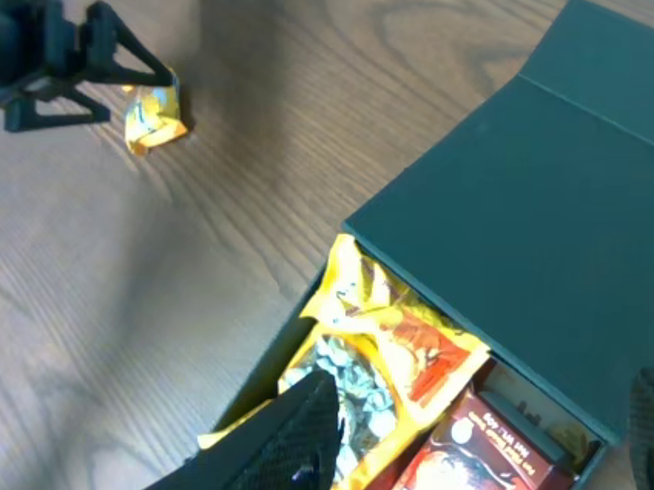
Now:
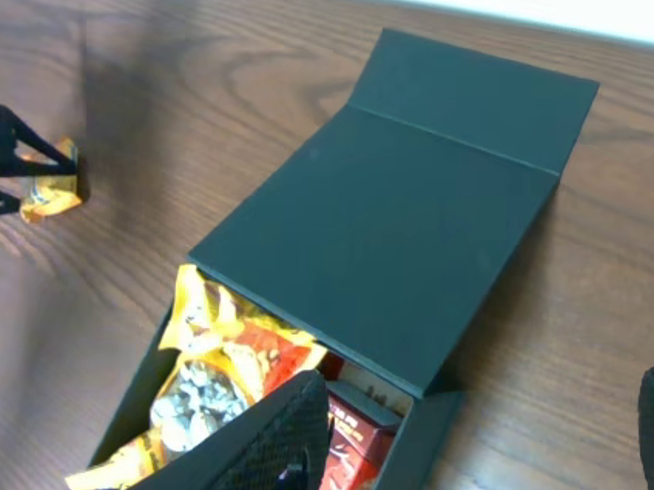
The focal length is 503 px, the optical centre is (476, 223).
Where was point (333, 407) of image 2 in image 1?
[500, 429]
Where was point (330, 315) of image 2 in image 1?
[509, 325]
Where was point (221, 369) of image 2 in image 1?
[362, 351]
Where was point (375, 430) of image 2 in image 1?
[550, 467]
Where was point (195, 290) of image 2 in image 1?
[350, 264]
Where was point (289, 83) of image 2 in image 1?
[450, 40]
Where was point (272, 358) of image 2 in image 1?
[430, 357]
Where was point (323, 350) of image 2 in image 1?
[486, 359]
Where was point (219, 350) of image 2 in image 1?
[367, 333]
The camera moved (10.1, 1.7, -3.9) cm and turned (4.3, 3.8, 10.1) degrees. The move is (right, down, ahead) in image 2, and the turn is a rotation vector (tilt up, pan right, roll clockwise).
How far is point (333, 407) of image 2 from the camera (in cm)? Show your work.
Same point in image 1: (500, 429)
Lens distortion: small
Without the rotation = (500, 429) rotated by (-4.3, -3.8, -10.1) degrees = (507, 469)
Disparity in x = 507 − 333 = 174 px
Pixels from centre = 507 − 476 = 31 px
Depth = (focal length × move right − pixels from centre × move ahead) ÷ disparity = (503 × 10.1 − 31 × (-3.9)) ÷ 174 = (5080.3 − (-120.9)) ÷ 174 = 5201.2 ÷ 174 = 29.9 cm
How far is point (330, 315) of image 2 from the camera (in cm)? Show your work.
Same point in image 1: (509, 325)
Lens distortion: small
Without the rotation = (509, 325) rotated by (-4.3, -3.8, -10.1) degrees = (497, 360)
Disparity in x = 497 − 330 = 167 px
Pixels from centre = 497 − 476 = 21 px
Depth = (focal length × move right − pixels from centre × move ahead) ÷ disparity = (503 × 10.1 − 21 × (-3.9)) ÷ 167 = (5080.3 − (-81.9)) ÷ 167 = 5162.2 ÷ 167 = 30.9 cm
